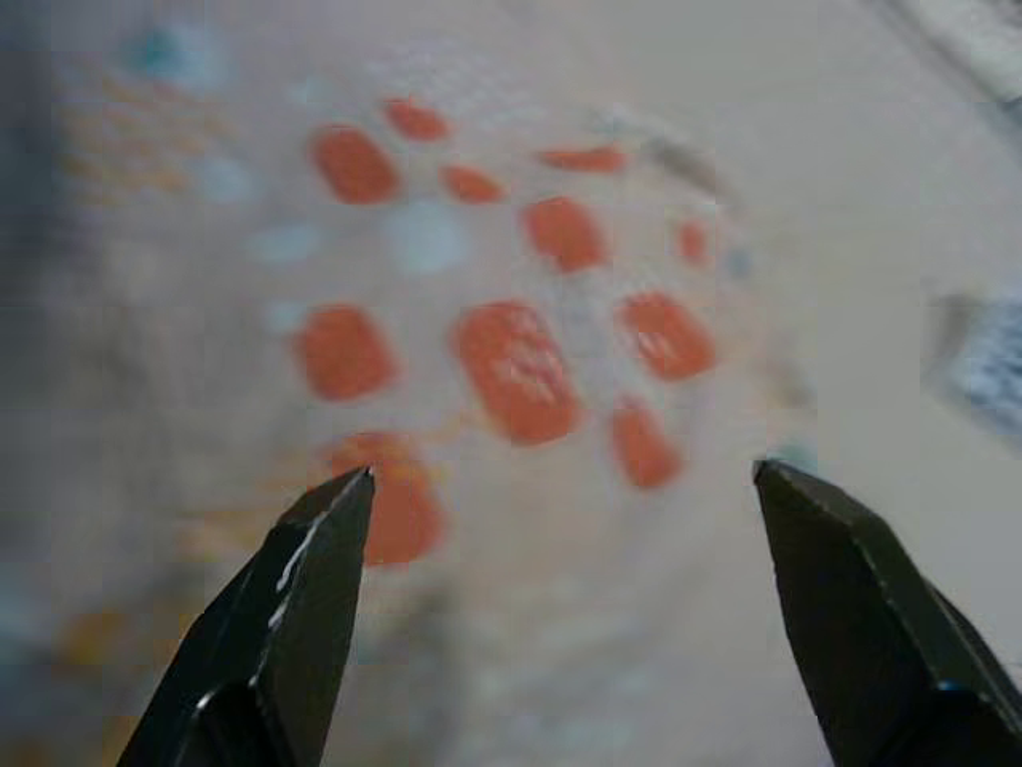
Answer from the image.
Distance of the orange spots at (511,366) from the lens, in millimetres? 191
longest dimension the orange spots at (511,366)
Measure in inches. 1.8
